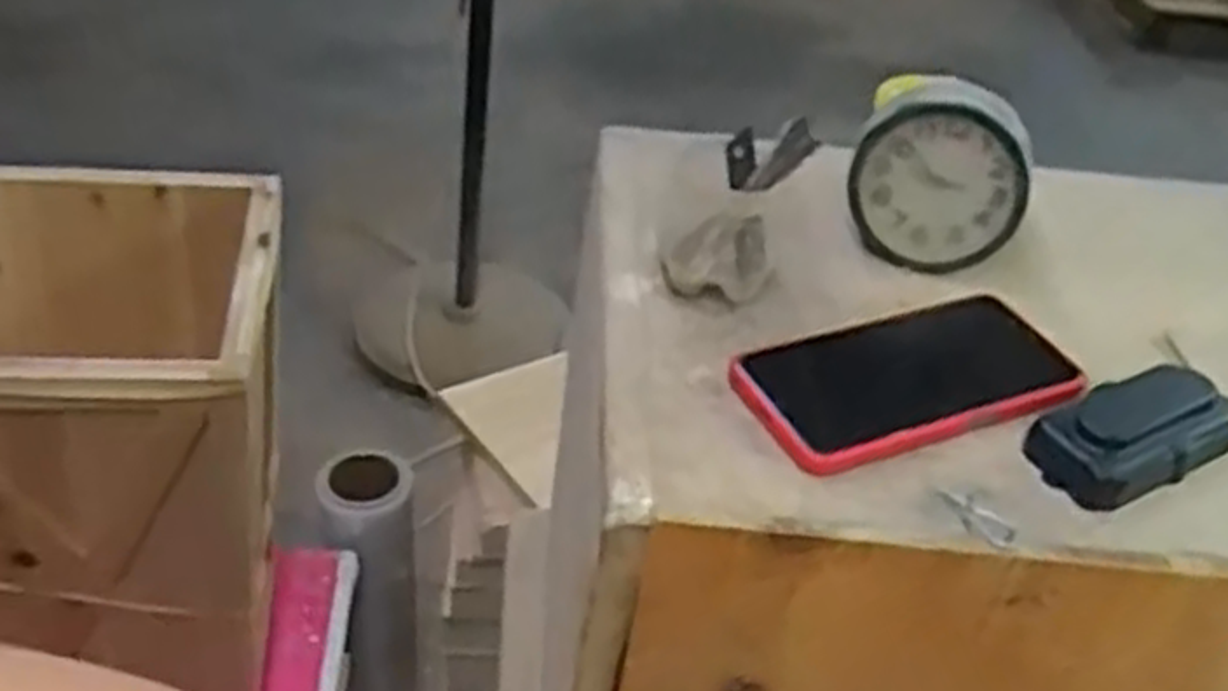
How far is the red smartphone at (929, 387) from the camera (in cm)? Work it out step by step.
Edges: (759, 422), (1049, 340)
Real size across the line of sight ≈ 14.1 cm
Size in the image = √((1049 - 759)² + (422 - 340)²) = 301 px
Focal length ≈ 1230 px
Distance = focal length × real size / size in the image = 1230 × 14.1 / 301 = 57.6 cm
